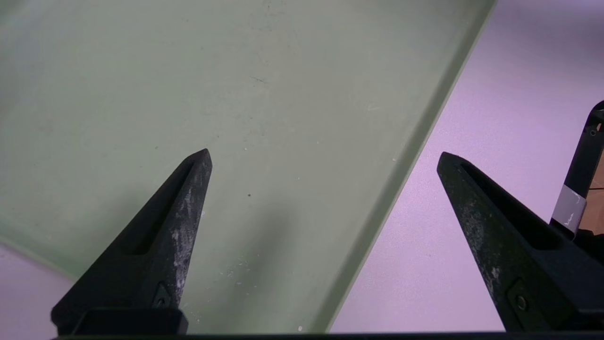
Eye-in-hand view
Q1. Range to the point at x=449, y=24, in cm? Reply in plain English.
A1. Seen from the camera, the point at x=449, y=24 lies at a depth of 26.0 cm.

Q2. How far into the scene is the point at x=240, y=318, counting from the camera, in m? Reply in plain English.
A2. Relative to the camera, the point at x=240, y=318 sits at a depth of 0.186 m.

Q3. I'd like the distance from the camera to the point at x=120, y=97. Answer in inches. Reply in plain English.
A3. Seen from the camera, the point at x=120, y=97 lies at a depth of 7.4 in.

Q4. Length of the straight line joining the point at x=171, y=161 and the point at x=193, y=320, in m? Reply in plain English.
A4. distance from the point at x=171, y=161 to the point at x=193, y=320 is roughly 0.097 m

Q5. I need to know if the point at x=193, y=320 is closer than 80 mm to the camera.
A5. No.

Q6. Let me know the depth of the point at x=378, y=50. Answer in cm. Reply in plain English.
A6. From the viewpoint of this photo, the point at x=378, y=50 is 23.9 cm away.

